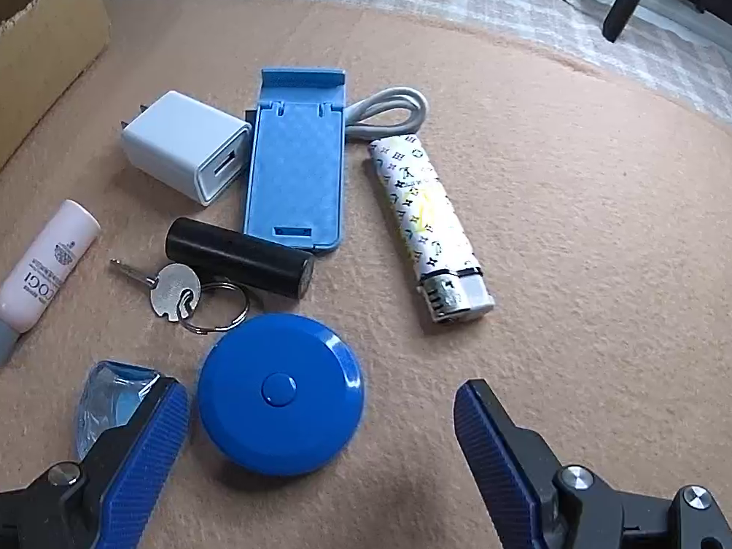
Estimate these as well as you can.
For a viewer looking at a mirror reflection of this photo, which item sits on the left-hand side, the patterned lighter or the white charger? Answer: the patterned lighter
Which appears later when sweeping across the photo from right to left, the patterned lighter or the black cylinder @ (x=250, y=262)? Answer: the black cylinder
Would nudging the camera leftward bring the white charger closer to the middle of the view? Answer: yes
